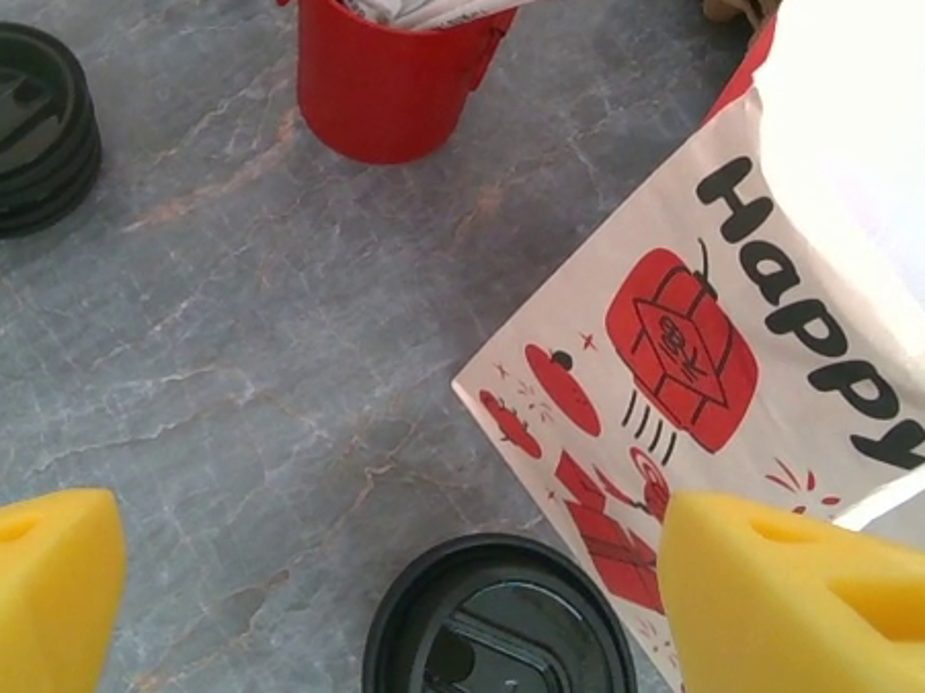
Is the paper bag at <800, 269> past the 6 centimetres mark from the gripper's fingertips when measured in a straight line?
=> yes
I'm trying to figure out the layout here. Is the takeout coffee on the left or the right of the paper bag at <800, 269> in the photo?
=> left
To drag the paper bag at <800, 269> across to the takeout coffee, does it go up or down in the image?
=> down
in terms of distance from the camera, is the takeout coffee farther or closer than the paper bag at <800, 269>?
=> farther
